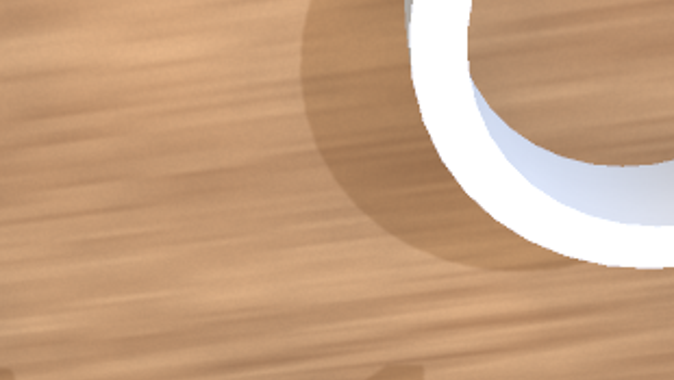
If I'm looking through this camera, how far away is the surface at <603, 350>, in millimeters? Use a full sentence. From where the picture was taken, the surface at <603, 350> is about 197 millimetres away.
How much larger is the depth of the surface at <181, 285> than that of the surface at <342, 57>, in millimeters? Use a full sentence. The depth offset of the surface at <181, 285> relative to the surface at <342, 57> is 29 millimetres.
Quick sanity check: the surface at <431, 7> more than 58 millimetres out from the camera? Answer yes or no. yes
